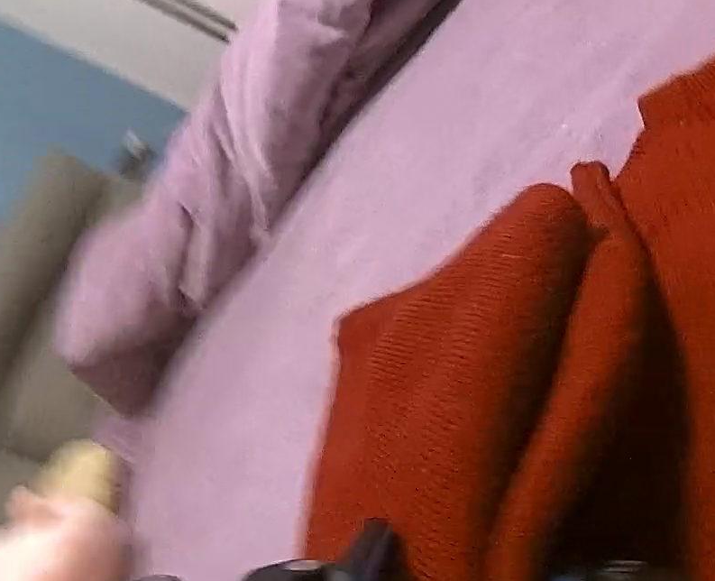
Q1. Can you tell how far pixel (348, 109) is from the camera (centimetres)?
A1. 77.1 centimetres

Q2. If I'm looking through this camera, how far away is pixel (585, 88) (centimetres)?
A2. 29.0 centimetres

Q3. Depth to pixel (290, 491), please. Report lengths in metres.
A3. 0.398 metres

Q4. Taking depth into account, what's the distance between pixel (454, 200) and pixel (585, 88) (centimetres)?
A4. 10.4 centimetres

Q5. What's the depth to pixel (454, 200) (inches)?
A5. 14.5 inches

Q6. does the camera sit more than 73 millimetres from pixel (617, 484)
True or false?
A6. true

